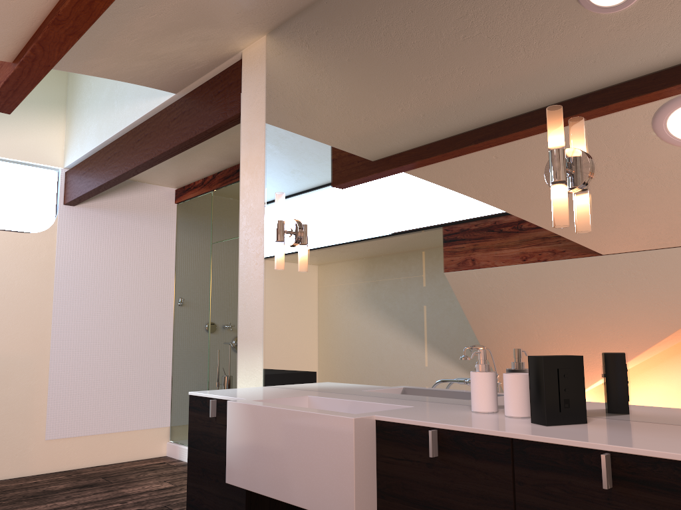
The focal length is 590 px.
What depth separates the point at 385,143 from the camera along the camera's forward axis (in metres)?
2.16

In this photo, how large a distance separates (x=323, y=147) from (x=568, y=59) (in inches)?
41.3

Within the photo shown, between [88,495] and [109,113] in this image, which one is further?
[109,113]

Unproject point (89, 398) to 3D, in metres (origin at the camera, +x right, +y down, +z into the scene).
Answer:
(-2.12, 1.02, 4.99)

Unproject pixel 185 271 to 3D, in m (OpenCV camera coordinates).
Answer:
(-1.43, -0.07, 5.44)

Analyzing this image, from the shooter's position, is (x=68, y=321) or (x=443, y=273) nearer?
(x=443, y=273)

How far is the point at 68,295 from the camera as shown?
4931mm

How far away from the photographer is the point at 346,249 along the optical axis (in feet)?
7.42

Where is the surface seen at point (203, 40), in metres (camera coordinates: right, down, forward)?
(-0.62, -1.08, 2.67)

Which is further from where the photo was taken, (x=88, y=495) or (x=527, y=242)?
(x=88, y=495)

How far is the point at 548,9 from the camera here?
5.68ft

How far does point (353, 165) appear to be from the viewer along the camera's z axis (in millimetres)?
2278

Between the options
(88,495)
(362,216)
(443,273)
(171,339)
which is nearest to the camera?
(443,273)

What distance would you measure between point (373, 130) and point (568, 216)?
915 millimetres

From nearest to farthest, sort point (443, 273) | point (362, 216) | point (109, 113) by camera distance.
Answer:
1. point (443, 273)
2. point (362, 216)
3. point (109, 113)

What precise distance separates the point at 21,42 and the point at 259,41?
1189 millimetres

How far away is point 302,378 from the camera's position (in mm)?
2400

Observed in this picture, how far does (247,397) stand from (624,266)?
1298 millimetres

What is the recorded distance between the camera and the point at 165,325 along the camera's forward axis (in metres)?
5.49

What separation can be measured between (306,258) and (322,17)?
1.05 meters

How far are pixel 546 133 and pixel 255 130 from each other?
1.57m

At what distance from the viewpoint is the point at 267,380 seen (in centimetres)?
258

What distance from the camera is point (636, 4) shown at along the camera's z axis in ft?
5.05
